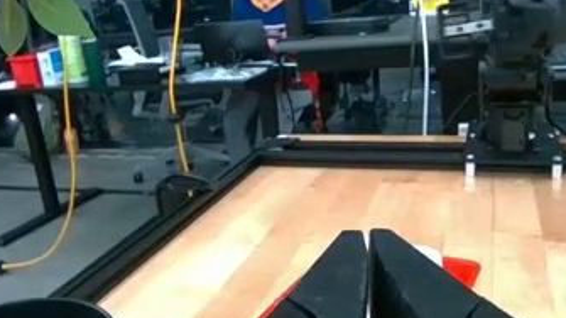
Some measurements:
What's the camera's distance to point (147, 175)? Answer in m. 3.615 metres
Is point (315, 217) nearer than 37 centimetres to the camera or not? no
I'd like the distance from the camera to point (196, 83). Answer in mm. 2287 millimetres
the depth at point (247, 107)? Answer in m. 3.301 metres
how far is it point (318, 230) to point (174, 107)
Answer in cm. 190.7 centimetres
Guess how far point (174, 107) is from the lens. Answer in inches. 95.2 inches
